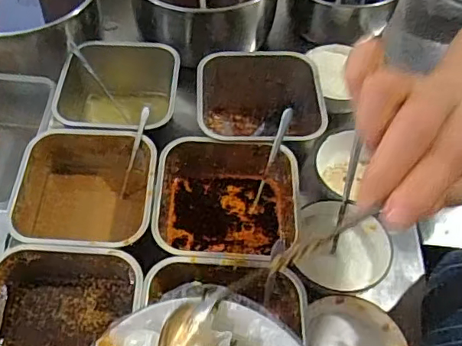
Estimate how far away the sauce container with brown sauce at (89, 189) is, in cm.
62.2
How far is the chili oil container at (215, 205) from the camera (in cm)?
60.3
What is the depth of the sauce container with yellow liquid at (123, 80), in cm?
73.5
